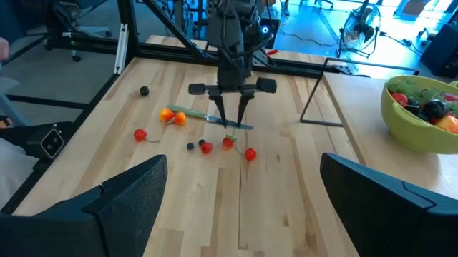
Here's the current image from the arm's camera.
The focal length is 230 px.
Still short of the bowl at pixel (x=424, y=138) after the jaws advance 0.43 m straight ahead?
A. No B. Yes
A. No
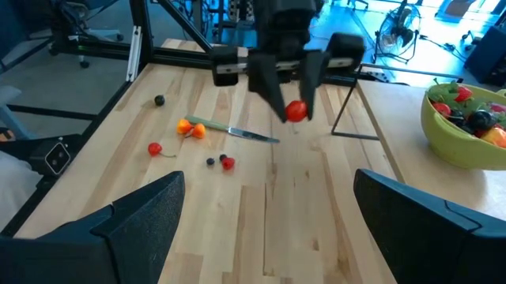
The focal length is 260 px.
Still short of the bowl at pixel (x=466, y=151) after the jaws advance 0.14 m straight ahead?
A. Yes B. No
A. Yes
